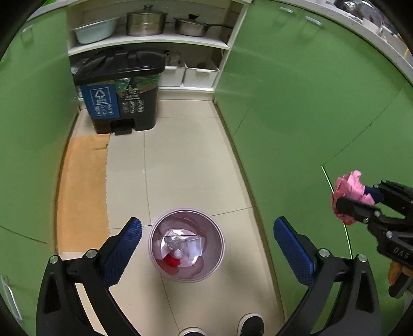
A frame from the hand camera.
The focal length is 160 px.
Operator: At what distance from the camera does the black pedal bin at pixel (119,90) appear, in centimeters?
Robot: 50.9 cm.
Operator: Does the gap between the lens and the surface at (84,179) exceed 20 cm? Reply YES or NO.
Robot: YES.
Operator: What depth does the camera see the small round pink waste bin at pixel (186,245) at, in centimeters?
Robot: 51.9 cm.
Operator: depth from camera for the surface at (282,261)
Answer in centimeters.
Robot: 51.8 cm.
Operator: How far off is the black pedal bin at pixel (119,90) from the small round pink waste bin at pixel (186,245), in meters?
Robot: 0.660 m.
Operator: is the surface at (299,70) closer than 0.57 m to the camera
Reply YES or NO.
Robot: YES.
